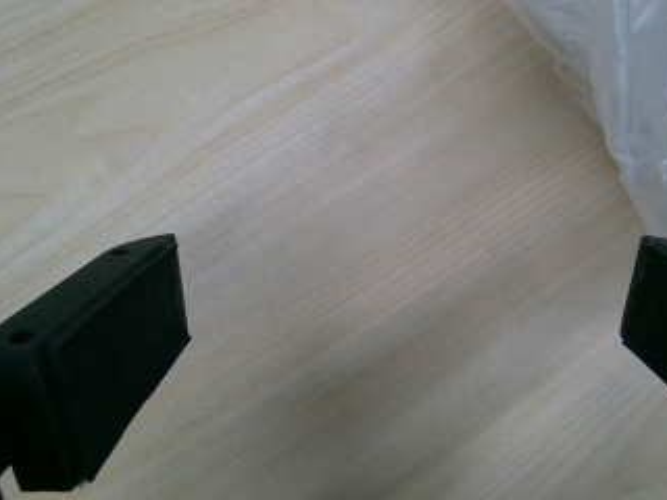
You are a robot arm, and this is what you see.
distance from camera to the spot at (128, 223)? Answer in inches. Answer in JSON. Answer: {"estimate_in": 5.7}
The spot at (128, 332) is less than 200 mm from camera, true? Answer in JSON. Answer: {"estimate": true}
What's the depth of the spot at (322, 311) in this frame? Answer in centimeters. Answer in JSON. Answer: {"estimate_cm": 13.6}
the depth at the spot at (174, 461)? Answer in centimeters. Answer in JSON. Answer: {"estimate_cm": 13.0}
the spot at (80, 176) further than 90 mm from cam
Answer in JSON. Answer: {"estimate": true}
